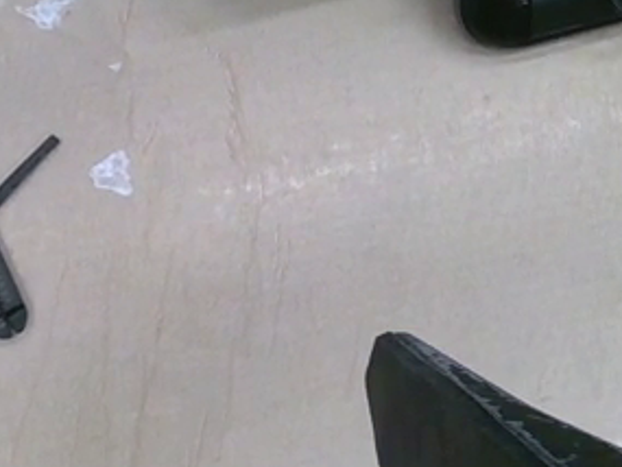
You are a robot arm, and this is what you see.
How far away does pixel <201, 132> sit from the point where this was shot in centimeters? Round it. Leave out the unit.
36
I want to know how far pixel <79, 149> is from the camera. Measure in centimeters. Round it. Leave out the unit.
36
Distance between pixel <201, 132> and pixel <341, 454> please
Measure in centimeters. Round it. Leave out the unit.
14
How far into the scene is pixel <110, 256>, counting from the camera in centimeters? Round it. Leave out the unit.
36
From the camera, how far is pixel <450, 73> in centimeters? Round it. Leave out the unit.
38
